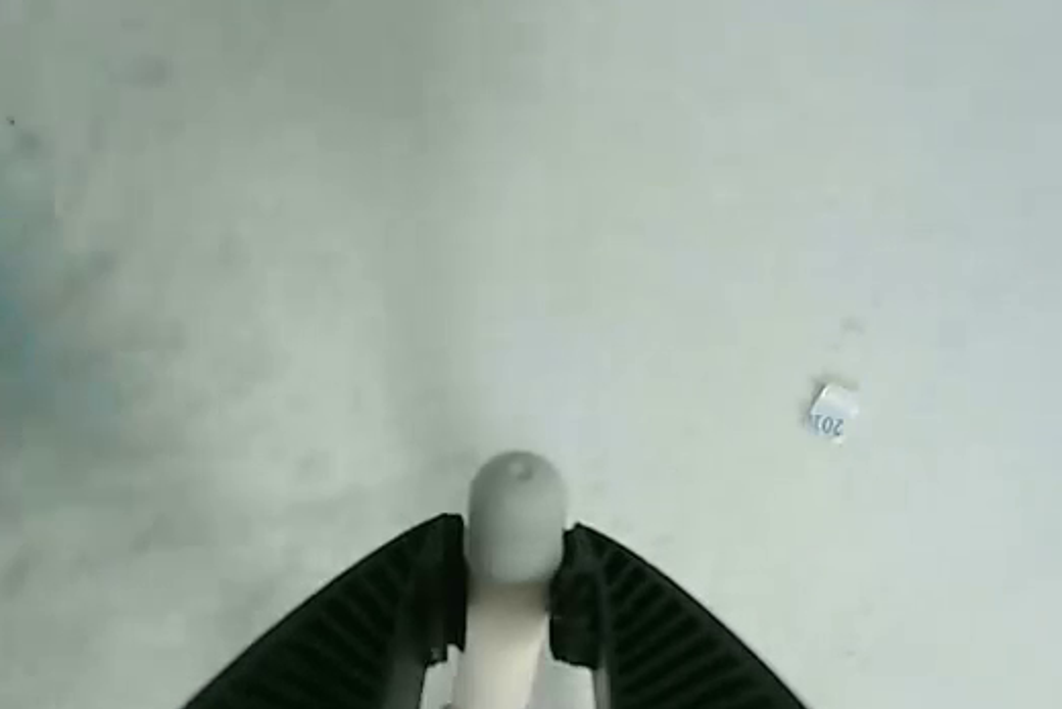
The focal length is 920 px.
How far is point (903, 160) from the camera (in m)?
0.238
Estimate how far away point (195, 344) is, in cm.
20.7
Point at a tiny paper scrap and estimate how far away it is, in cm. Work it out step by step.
Position in the image: (834, 413)
Edge pixels: (821, 436), (844, 389)
Span in the image = sqrt((844 - 821)^2 + (436 - 389)^2) = 52 px
True span: about 1.4 cm
Depth = focal length * true span / span in the image = 920 * 1.4 / 52 = 24.8 cm
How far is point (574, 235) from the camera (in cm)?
22.2
